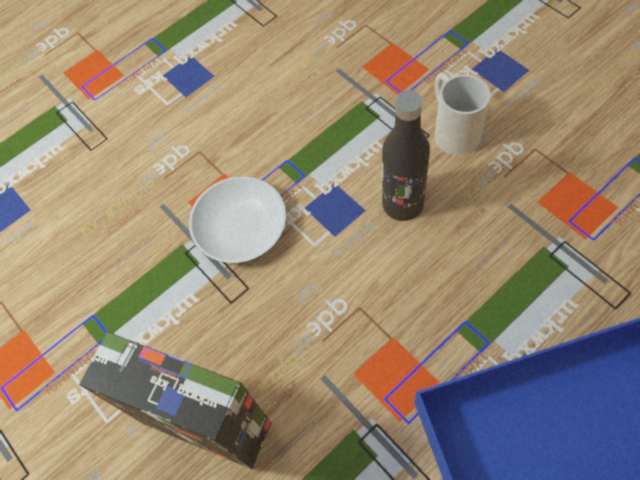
the bottle seen at (405, 160) ↔ the bowl seen at (237, 219) distance: 27.8 cm
the bowl seen at (237, 219) camera distance: 95.0 cm
measured depth of the box seen at (178, 399): 63.8 cm
the mug seen at (458, 125) / pixel (409, 181) distance: 13.7 cm
the bottle seen at (405, 160) observed depth: 79.9 cm
pixel (82, 16) vs the mug seen at (458, 125) farther: pixel (82, 16)
